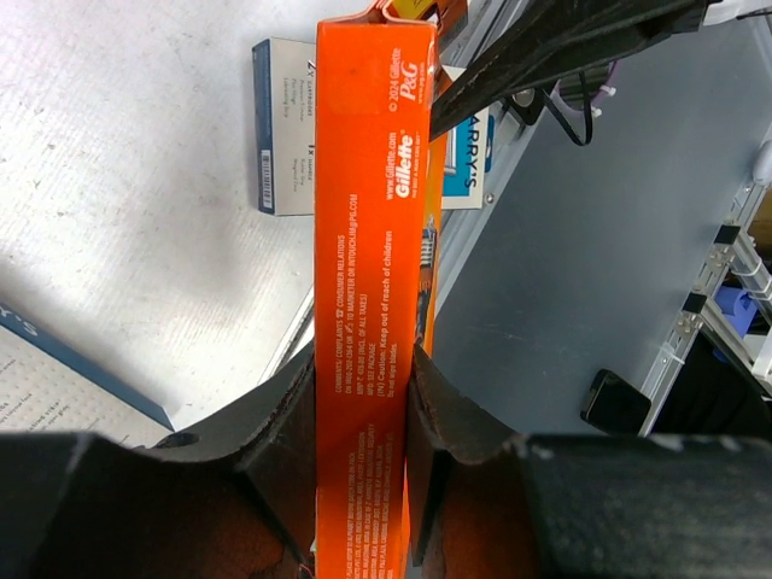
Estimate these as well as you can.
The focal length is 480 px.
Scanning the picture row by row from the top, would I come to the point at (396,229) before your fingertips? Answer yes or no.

Yes.

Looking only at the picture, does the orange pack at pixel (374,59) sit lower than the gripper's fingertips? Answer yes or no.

No.

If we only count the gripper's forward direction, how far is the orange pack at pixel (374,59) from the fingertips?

0.016 metres.

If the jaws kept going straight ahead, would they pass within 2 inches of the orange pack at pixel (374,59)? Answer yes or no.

No.

